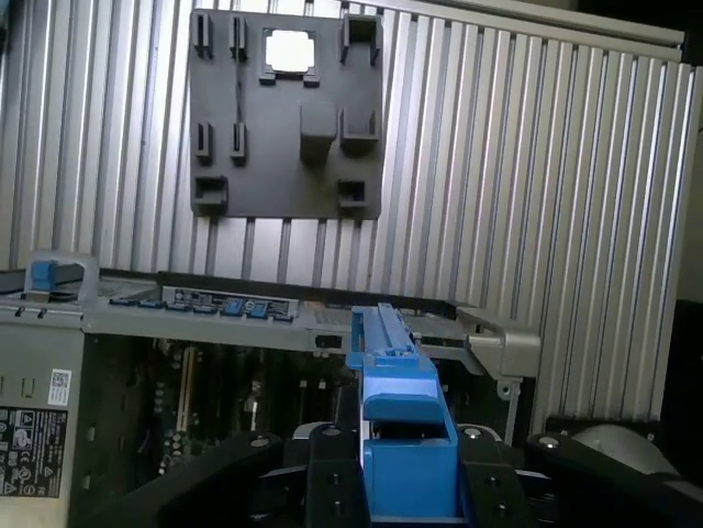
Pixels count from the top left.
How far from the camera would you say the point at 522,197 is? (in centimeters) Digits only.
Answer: 51.6
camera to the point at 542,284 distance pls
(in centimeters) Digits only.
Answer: 52.3
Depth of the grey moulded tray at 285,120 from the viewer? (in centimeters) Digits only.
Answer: 46.9
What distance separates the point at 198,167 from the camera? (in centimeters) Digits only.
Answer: 45.4
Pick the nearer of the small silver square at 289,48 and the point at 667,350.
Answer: small silver square at 289,48
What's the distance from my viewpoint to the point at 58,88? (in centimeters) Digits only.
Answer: 44.5
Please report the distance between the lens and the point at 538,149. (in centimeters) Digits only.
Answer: 51.8
